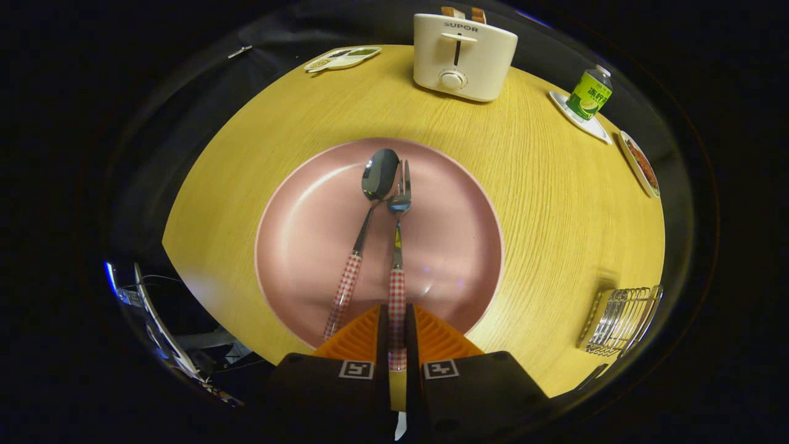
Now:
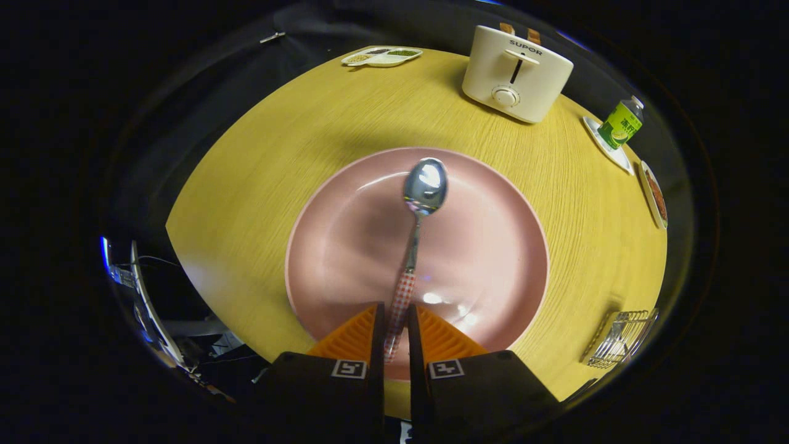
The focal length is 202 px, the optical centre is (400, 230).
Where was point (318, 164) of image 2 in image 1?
[281, 168]
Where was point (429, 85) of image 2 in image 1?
[384, 80]
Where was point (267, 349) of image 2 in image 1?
[254, 340]
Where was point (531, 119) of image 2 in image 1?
[485, 98]
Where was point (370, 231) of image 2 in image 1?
[324, 223]
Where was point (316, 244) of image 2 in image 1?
[280, 240]
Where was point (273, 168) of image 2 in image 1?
[245, 178]
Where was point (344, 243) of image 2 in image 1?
[304, 236]
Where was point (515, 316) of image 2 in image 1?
[475, 295]
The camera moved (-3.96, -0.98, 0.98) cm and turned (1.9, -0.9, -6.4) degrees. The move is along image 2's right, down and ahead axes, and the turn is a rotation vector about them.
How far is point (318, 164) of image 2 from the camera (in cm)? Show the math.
Match in image 1: (281, 168)
Lens distortion: too large to triangulate
Depth by eye ≈ 19.5 cm
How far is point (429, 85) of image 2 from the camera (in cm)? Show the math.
Match in image 1: (384, 80)
Lens distortion: too large to triangulate
Depth by eye ≈ 24.7 cm
